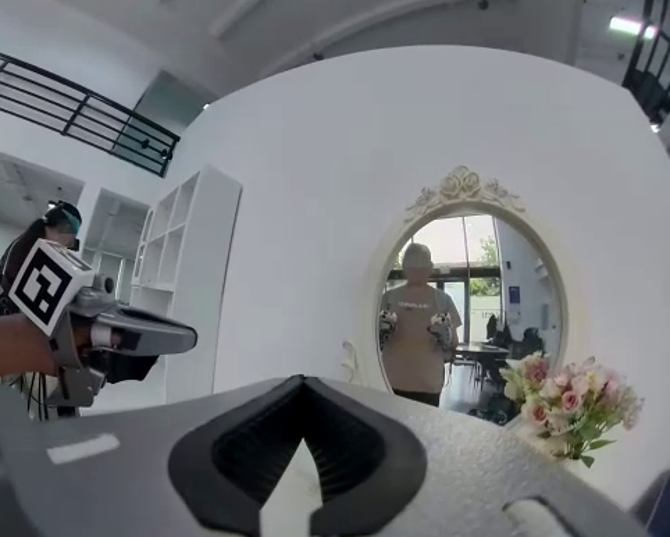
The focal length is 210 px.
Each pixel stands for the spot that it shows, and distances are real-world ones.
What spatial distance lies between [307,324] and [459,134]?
29.38 inches

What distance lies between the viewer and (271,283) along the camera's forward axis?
76.7 centimetres

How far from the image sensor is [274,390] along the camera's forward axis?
85 mm

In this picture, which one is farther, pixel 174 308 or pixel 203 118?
pixel 203 118

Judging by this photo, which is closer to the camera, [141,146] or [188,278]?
[188,278]

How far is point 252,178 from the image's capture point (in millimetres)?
1014

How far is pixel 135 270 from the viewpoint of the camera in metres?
1.179

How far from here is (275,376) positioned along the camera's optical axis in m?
0.661

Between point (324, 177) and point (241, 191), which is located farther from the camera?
point (241, 191)

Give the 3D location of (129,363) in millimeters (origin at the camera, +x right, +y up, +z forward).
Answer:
(-216, -102, 149)

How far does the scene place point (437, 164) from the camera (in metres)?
0.551

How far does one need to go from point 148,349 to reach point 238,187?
1.101 m

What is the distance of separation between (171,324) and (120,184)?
3089mm

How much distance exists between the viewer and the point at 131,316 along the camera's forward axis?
0.518 ft

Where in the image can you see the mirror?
[471,303]

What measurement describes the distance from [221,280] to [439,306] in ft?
3.042

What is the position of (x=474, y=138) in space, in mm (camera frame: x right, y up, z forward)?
(414, 374, 514)

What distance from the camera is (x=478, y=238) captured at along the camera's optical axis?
0.484 metres
